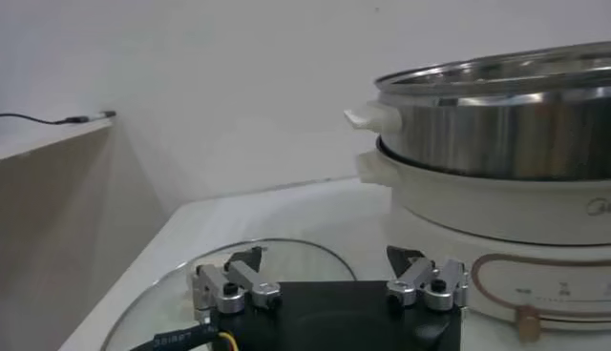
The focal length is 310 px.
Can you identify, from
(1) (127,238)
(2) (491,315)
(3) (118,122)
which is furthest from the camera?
(1) (127,238)

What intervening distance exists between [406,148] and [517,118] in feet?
0.329

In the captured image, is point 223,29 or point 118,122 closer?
point 223,29

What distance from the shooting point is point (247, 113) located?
0.638m

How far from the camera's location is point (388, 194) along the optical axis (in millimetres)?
579

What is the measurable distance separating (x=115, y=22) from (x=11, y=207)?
0.476 metres

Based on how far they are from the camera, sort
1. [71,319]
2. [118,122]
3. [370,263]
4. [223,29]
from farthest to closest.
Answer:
[71,319]
[118,122]
[223,29]
[370,263]

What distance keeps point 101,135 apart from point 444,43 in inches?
28.02

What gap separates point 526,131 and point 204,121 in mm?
566

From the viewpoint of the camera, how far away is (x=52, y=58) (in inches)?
23.40

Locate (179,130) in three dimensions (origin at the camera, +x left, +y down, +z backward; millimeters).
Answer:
(268, -100, -646)

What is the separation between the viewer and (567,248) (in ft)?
0.787

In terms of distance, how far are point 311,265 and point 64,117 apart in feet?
1.960

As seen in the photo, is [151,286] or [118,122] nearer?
[151,286]

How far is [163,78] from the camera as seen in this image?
0.611 metres

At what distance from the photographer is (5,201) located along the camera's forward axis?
682 millimetres

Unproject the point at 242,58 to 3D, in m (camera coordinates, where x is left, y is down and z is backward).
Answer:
(0.126, -0.230, -0.601)

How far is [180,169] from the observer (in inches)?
26.52

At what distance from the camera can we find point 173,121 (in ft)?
2.099

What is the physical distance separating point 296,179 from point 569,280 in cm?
50.7

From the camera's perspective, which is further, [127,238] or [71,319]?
[71,319]

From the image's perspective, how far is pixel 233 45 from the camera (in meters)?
0.593

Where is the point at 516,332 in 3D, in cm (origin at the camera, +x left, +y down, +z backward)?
(-18.6, 13.7, -27.7)
